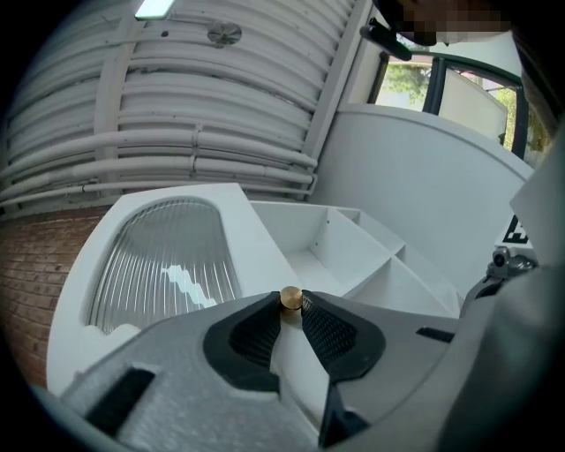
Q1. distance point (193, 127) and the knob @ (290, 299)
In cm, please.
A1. 130.9 cm

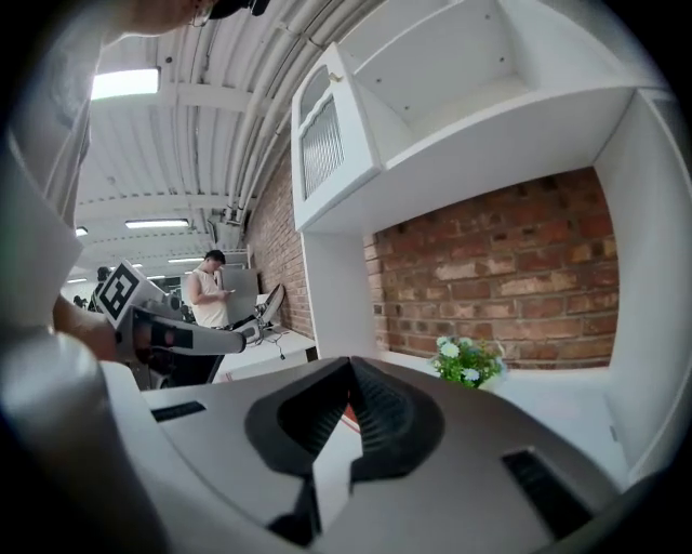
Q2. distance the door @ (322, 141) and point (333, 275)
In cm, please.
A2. 36.7 cm

